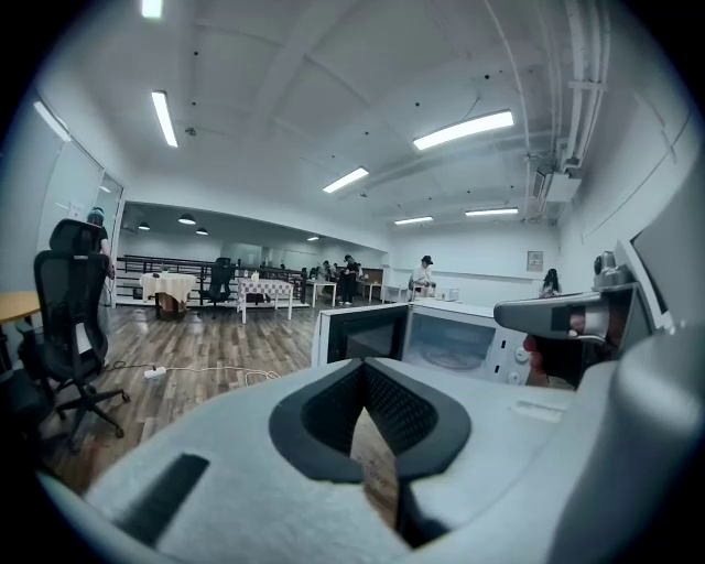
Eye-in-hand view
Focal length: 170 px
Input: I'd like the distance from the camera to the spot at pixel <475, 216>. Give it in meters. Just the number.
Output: 4.18
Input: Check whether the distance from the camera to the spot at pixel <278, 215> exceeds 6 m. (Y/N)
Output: N
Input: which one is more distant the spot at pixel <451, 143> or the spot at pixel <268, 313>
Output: spot at pixel <268, 313>
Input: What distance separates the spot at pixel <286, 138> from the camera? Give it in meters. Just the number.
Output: 2.56
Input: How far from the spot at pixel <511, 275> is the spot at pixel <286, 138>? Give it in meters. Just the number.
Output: 6.43
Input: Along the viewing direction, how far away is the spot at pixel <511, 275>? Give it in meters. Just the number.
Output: 3.71
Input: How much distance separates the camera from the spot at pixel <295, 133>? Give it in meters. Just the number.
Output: 2.47
